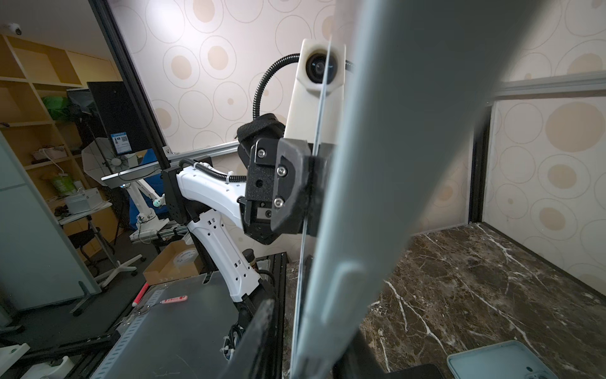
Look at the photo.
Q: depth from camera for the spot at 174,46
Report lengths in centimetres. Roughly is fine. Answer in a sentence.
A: The distance from the camera to the spot at 174,46 comes out to 60 cm.
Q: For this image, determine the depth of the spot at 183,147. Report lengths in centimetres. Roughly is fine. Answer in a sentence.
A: Measured from the camera, the spot at 183,147 is 69 cm away.
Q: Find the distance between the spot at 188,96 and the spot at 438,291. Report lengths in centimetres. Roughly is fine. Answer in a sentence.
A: Between the spot at 188,96 and the spot at 438,291, the distance is 87 cm.
